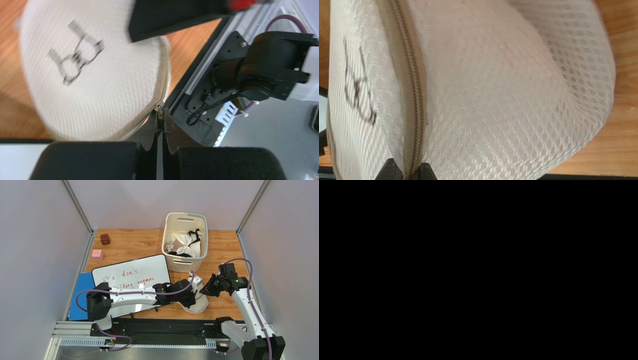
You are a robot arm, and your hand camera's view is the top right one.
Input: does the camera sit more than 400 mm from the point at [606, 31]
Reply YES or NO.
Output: NO
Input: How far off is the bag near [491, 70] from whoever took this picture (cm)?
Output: ~16.1 cm
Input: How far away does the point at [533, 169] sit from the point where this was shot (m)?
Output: ~0.170 m
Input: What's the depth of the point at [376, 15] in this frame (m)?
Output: ~0.141 m
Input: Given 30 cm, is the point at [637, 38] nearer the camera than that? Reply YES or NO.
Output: YES
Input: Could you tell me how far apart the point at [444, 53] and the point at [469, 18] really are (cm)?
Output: ~2.3 cm
